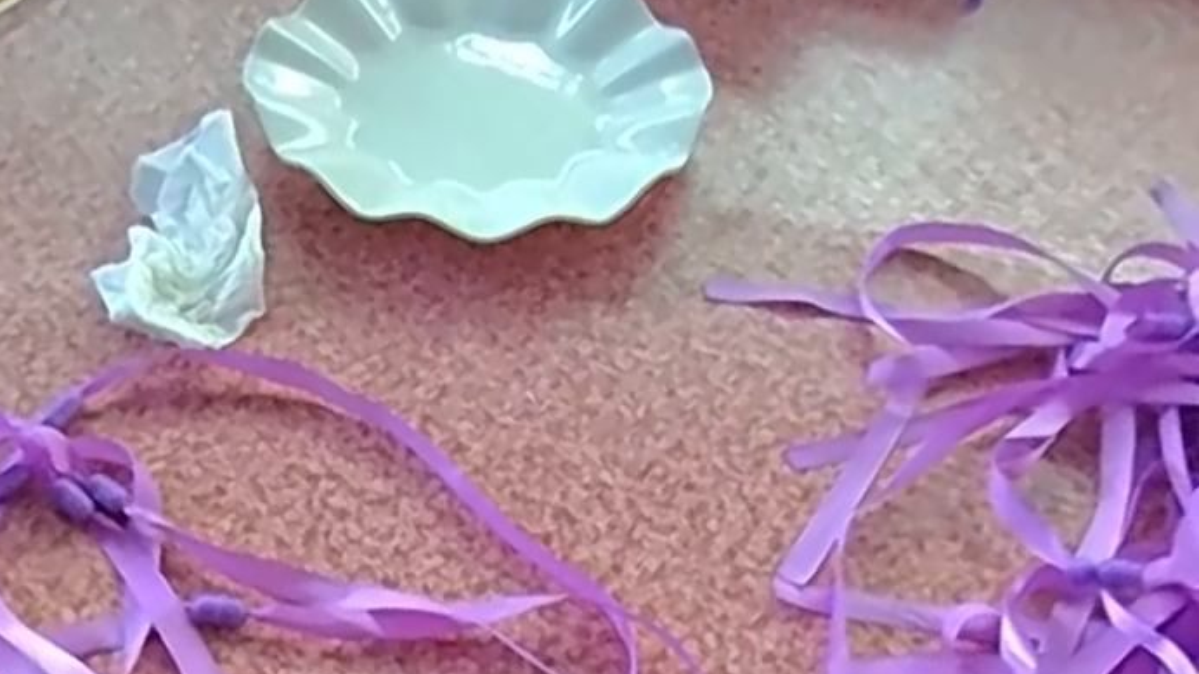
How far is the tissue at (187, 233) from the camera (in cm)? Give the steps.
Endpoints: (213, 110), (213, 348)
Physical span ≈ 9.0 cm
Apparent span = 348 − 110 = 238 px
Focal length ≈ 1160 px
Distance = focal length × physical span ÷ apparent span = 1160 × 9.0 ÷ 238 = 43.9 cm
